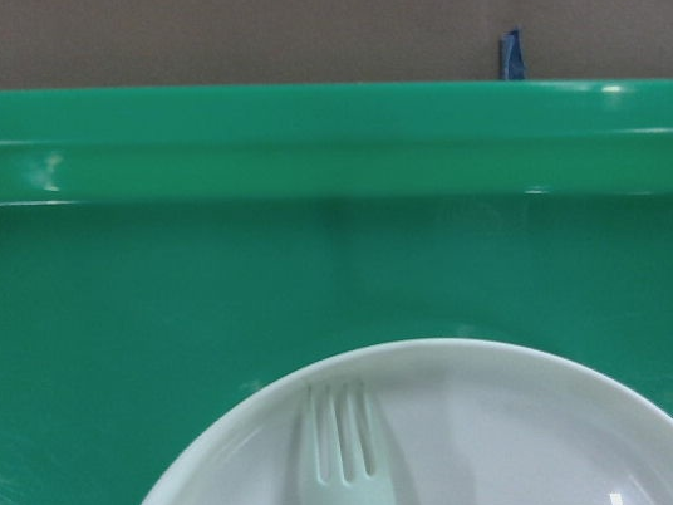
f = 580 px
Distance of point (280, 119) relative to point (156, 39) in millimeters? 62
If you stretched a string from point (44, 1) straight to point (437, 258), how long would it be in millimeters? 141
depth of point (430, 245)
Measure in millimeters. 173
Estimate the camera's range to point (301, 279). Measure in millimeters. 173
